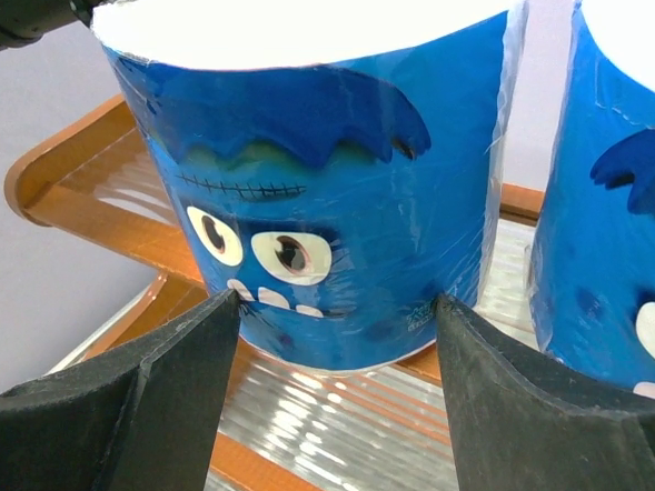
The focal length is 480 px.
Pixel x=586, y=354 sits 12.3 centimetres from the camera.
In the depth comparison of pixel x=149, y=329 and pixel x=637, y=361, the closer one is pixel x=637, y=361.
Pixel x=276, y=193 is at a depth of 10.7 centimetres.
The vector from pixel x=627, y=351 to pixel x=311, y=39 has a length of 9.9 centimetres.
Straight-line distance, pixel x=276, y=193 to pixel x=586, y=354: 9.0 centimetres.
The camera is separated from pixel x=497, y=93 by 10.8 centimetres.
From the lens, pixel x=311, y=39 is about 9.4 centimetres away.
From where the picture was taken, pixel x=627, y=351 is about 10.9 centimetres away.
